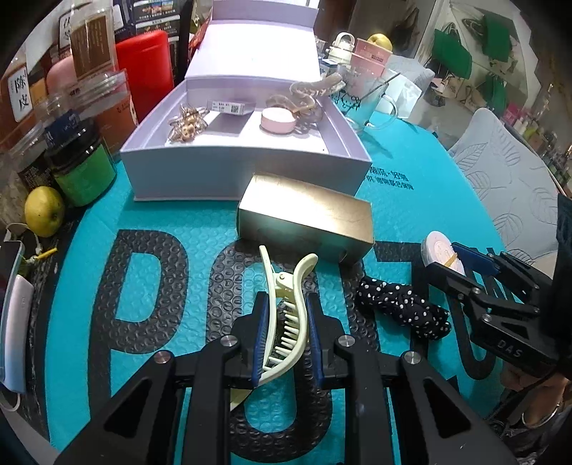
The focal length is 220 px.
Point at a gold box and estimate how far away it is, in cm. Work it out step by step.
Location: (281, 212)
Opposite edges: (240, 202), (372, 235)
Size in the image = √((372 - 240)² + (235 - 202)²) = 136 px
True size ≈ 9.8 cm
Depth = focal length · true size / size in the image = 220 · 9.8 / 136 = 15.9 cm
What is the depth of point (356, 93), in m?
0.256
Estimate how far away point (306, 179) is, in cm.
18.4
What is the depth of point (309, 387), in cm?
12.1
